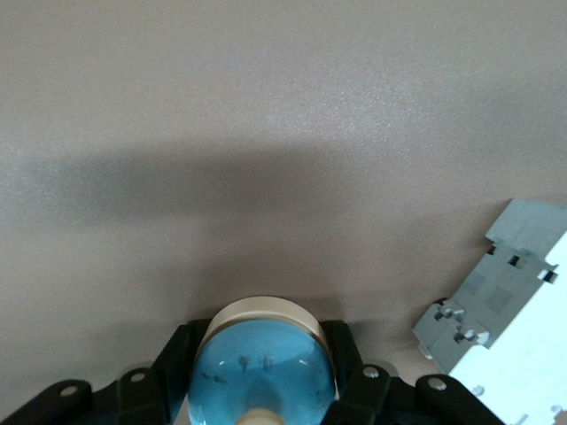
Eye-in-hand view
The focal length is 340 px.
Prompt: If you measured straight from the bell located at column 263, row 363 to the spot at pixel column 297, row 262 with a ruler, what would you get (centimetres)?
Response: The distance is about 4.4 cm.

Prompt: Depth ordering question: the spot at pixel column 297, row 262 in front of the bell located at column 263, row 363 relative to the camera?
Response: no

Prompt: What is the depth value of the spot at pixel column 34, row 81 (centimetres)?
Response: Approximately 13.5 cm.

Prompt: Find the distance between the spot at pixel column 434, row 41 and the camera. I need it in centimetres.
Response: Depth: 13.3 cm.

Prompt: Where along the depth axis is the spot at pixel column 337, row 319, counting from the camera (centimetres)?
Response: Close to 15.2 cm.

